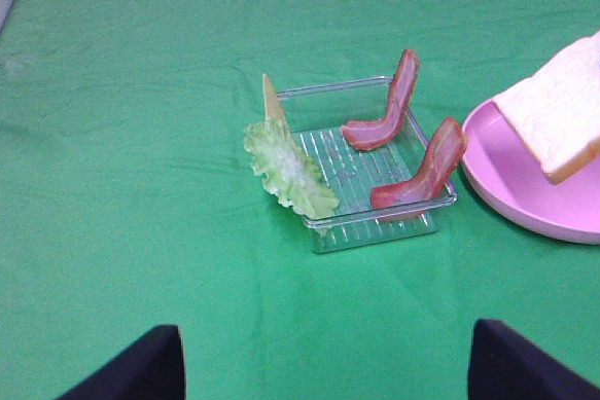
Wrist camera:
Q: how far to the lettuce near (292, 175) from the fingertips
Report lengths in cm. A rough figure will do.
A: 32
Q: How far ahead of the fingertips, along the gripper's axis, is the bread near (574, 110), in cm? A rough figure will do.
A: 30
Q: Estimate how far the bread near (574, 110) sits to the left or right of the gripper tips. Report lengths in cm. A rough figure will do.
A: right 20
